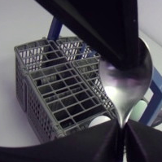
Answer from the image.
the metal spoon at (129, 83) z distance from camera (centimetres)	9
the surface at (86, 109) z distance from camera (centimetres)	24
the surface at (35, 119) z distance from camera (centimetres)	29
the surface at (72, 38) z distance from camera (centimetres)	34
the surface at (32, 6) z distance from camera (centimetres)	66
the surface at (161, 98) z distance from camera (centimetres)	16
